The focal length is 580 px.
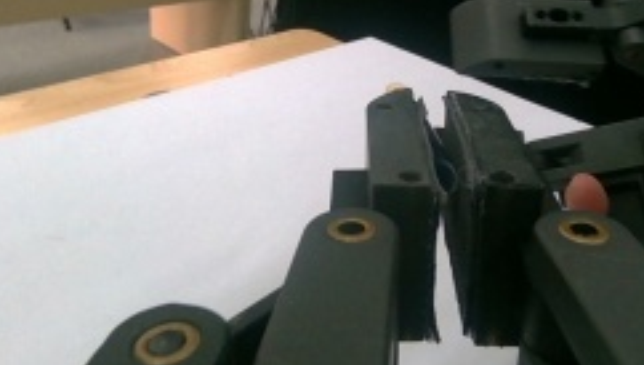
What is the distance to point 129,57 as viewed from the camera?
2211mm

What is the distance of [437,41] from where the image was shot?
1317 millimetres

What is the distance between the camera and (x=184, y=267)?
312 millimetres

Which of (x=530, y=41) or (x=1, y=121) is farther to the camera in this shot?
(x=1, y=121)

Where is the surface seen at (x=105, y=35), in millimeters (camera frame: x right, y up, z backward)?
(-871, 595, -2372)

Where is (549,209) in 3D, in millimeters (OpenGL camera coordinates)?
(32, -4, -80)

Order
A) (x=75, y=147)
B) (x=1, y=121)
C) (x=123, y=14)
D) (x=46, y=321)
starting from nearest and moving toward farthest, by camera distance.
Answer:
1. (x=46, y=321)
2. (x=75, y=147)
3. (x=1, y=121)
4. (x=123, y=14)

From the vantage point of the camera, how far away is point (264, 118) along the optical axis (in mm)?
457

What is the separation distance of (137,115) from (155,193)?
102 millimetres

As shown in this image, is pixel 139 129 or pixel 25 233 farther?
pixel 139 129

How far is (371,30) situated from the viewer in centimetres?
144.4

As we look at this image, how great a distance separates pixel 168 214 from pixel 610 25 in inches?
10.22

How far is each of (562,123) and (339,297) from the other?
485 mm

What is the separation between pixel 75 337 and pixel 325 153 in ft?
0.683

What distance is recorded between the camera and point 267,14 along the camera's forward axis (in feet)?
6.357

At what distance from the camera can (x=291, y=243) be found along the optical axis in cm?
33.5

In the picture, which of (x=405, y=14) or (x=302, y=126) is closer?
(x=302, y=126)

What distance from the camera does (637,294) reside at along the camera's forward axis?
6.1cm

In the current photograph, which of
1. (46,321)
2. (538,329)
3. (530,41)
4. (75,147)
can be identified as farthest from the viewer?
(75,147)

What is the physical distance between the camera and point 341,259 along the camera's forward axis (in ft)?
0.228

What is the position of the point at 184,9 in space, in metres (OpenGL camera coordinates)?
(-0.500, 0.639, -2.132)
